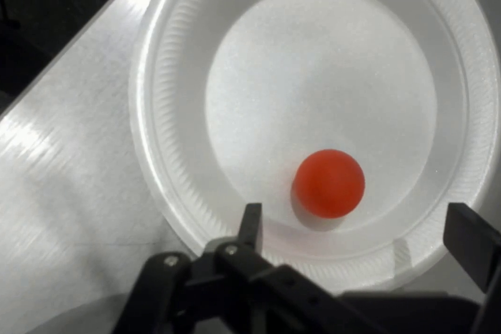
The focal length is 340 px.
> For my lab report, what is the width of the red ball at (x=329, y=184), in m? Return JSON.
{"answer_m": 0.039}
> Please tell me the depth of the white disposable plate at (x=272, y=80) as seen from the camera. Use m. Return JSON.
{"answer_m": 0.210}
